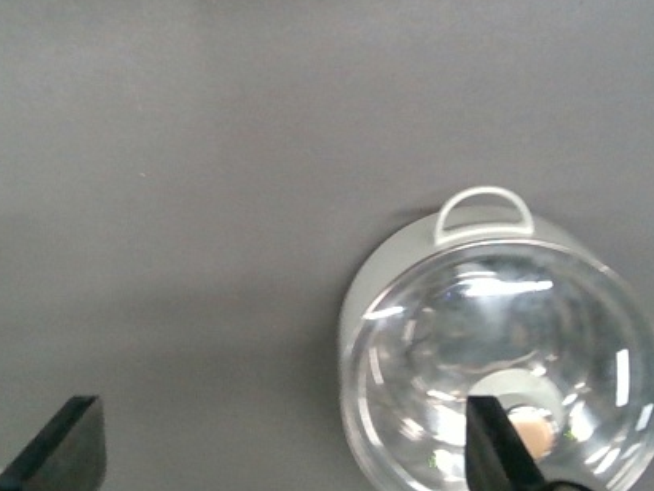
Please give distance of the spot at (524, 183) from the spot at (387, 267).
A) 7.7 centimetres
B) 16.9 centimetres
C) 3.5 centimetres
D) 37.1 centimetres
B
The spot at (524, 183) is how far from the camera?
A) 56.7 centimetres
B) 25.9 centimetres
A
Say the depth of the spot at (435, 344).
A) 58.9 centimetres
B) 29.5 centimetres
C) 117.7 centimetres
A
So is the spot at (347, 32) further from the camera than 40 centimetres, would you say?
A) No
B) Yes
B
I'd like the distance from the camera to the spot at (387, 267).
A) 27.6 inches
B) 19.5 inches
B
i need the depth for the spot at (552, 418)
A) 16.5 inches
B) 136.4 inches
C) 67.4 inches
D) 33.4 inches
A
